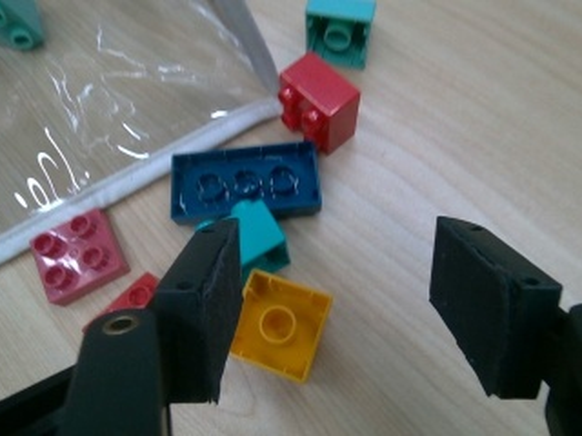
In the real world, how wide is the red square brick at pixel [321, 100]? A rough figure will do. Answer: 44 millimeters
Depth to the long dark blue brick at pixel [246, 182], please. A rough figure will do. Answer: 176 millimeters
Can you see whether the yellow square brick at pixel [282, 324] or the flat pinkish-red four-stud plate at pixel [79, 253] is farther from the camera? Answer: the flat pinkish-red four-stud plate
